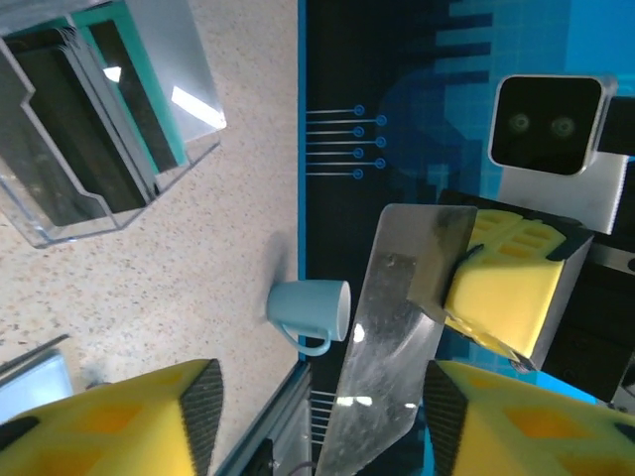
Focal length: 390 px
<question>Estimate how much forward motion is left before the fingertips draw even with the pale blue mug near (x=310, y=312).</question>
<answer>Roughly 13.5 in</answer>
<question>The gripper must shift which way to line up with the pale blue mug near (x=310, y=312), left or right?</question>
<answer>Left</answer>
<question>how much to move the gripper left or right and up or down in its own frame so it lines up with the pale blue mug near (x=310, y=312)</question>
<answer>0.7 in left, then 9.8 in down</answer>
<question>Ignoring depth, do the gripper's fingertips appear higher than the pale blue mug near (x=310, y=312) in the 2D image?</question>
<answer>No</answer>
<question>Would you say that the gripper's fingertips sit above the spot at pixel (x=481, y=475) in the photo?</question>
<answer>Yes</answer>
